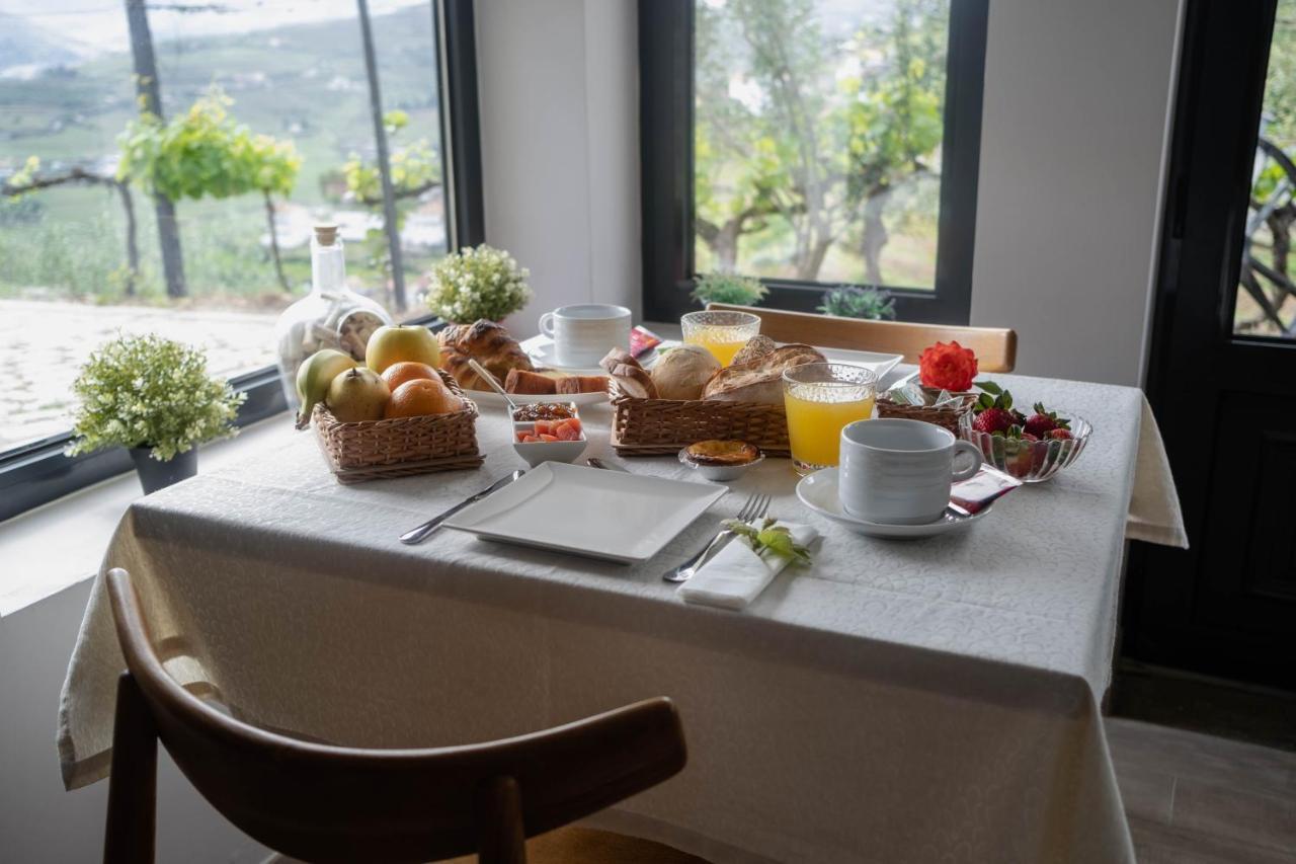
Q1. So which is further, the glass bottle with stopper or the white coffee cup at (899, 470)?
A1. the glass bottle with stopper

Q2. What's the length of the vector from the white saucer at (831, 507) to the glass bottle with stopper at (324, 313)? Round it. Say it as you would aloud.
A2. two feet

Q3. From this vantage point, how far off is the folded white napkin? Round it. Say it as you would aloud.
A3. five feet

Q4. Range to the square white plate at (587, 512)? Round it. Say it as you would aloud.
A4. five feet

